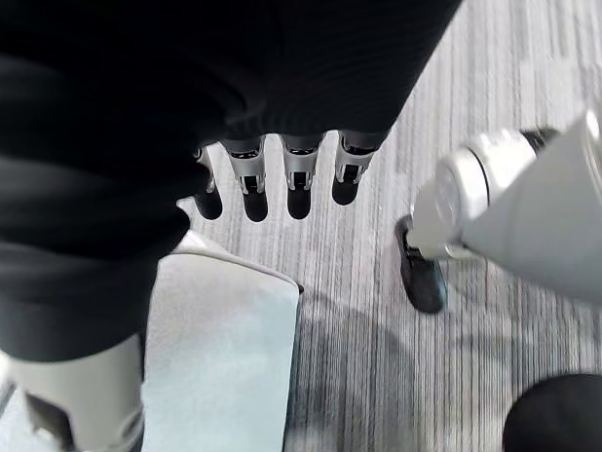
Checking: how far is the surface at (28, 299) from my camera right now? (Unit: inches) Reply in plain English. About 2.3 in from the camera.
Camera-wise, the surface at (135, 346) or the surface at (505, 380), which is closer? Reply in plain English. Pretty sure it's the surface at (135, 346).
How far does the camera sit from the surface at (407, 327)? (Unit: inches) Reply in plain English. 23.3 in.
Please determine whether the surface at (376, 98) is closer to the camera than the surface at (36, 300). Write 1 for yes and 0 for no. 0
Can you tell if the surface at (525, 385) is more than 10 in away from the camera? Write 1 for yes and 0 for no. 1
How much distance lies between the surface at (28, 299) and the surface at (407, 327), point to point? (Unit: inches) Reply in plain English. 24.4 in or so.
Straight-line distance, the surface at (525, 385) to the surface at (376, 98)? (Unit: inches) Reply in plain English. It's about 26.6 in.
